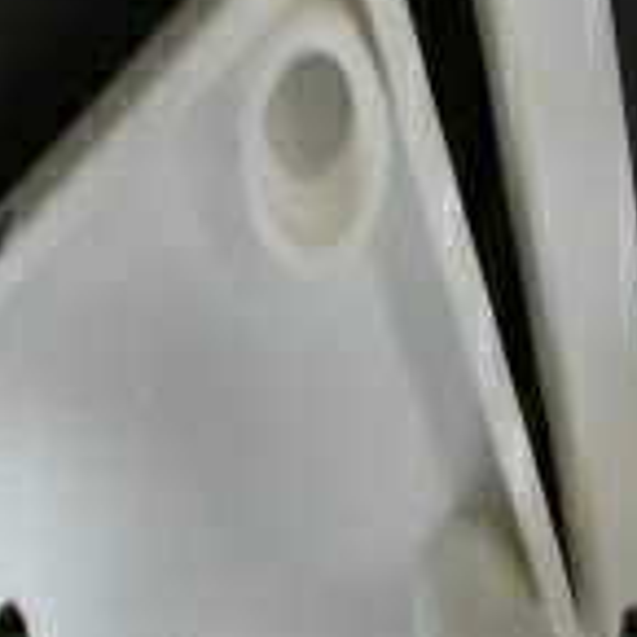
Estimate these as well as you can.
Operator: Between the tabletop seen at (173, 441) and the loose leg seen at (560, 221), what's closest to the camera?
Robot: The loose leg is closest.
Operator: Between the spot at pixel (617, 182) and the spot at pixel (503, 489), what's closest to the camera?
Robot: The spot at pixel (617, 182) is closest.
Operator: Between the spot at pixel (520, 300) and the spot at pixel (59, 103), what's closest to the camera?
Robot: The spot at pixel (59, 103) is closest.
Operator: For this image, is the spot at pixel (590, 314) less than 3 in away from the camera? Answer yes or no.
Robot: no
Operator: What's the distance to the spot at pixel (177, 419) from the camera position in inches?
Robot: Depth: 7.7 in.
